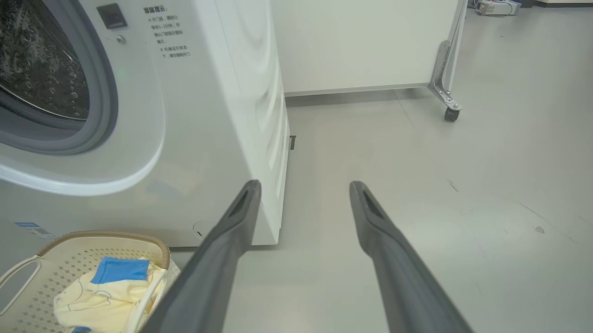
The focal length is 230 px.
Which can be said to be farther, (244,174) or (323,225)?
(323,225)

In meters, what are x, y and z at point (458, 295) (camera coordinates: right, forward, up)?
(0.270, 0.372, -0.217)

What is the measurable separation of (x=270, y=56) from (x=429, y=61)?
598mm

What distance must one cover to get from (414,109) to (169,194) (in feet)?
2.612

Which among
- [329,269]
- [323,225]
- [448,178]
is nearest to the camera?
[329,269]

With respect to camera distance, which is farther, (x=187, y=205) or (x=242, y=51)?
(x=187, y=205)

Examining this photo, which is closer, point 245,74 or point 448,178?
point 245,74

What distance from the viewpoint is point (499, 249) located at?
1.373ft

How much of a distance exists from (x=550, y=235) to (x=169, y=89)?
27.15 inches

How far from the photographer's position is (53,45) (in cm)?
39.4

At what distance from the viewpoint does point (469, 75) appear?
95.4 centimetres

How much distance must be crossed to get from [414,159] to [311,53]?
17.80 inches

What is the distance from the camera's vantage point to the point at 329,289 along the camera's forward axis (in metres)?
0.403

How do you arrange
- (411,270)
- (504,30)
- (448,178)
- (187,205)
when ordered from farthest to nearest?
(504,30) > (448,178) > (187,205) > (411,270)

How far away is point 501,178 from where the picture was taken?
1.776ft

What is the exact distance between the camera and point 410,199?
0.526 m

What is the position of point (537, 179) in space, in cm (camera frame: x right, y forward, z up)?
(57.7, 52.6, -3.4)

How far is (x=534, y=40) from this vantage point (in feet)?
3.984

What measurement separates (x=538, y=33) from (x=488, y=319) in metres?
1.851

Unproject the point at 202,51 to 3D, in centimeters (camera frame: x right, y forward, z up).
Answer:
(-8.3, 19.9, 10.0)

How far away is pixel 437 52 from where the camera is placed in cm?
74.1

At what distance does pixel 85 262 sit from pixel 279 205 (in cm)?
37.5

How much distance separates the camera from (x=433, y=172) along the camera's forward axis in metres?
0.578
